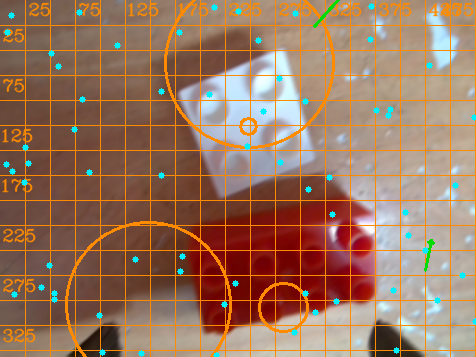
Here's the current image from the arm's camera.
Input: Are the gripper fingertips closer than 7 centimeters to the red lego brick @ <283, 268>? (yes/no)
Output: yes
